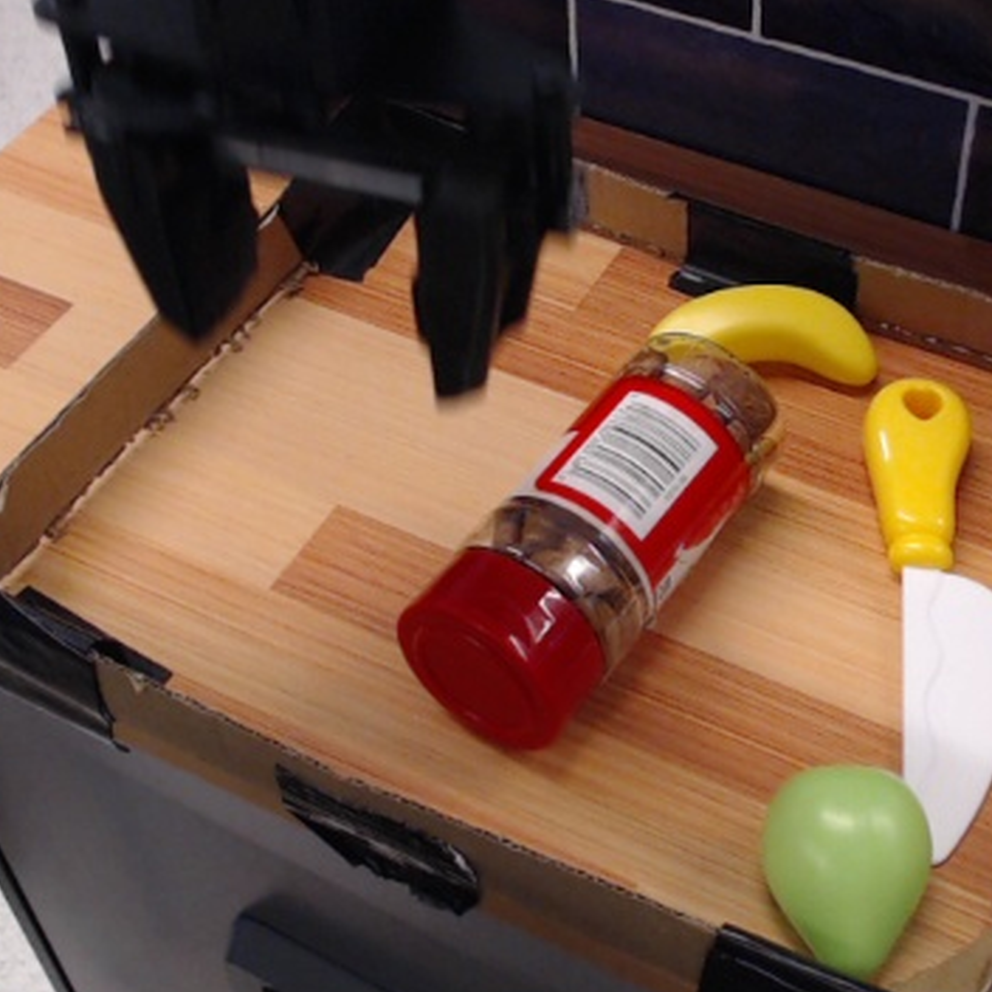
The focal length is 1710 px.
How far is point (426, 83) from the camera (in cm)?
28.2
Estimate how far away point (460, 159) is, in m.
0.29
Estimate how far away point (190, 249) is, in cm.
32.4
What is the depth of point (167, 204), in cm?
31.2
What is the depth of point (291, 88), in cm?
28.4
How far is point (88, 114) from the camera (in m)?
0.30
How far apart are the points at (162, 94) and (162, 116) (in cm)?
0.5
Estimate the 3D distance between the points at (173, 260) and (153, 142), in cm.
2.6
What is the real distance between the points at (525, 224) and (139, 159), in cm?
7.1
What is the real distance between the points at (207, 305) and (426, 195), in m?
0.07
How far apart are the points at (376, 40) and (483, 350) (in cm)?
5.9
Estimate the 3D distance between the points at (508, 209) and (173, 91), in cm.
7.0
